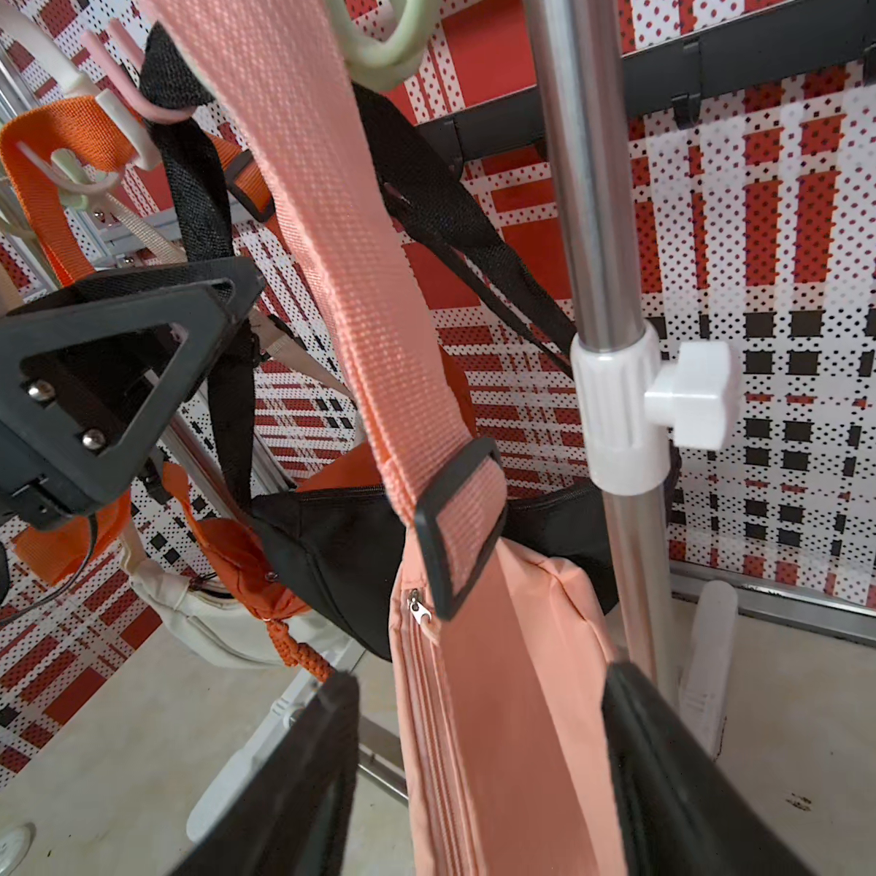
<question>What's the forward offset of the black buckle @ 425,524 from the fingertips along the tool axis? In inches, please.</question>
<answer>1.0 in</answer>
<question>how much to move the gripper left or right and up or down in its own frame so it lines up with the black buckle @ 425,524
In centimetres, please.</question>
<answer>left: 1.2 cm, up: 2.3 cm</answer>
